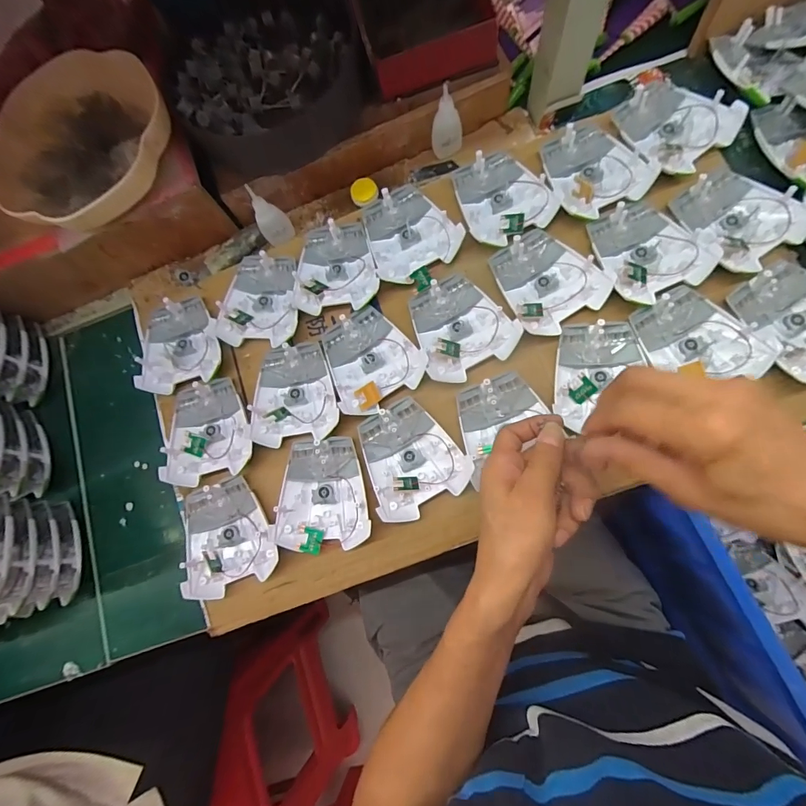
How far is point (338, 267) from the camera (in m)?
0.446
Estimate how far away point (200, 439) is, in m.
0.426
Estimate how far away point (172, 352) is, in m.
0.457
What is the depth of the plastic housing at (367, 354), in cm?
42.7
